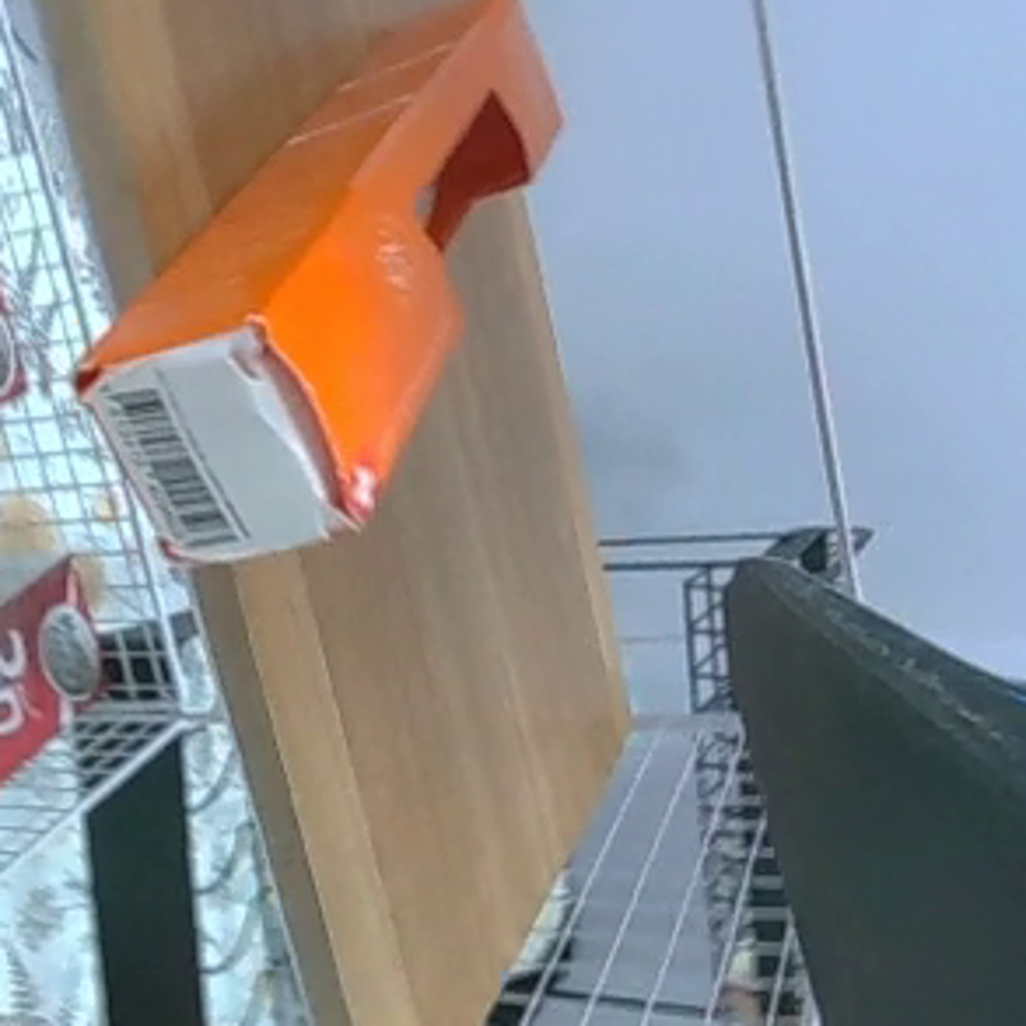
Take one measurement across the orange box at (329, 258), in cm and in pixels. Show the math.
True size ~ 4.6 cm
Opposite edges: (251, 183), (444, 367)
Size in the image = sqrt((444 - 251)**2 + (367 - 183)**2) = 267 px
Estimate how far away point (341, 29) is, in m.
0.292
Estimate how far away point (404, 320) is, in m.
0.216
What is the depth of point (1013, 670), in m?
0.914
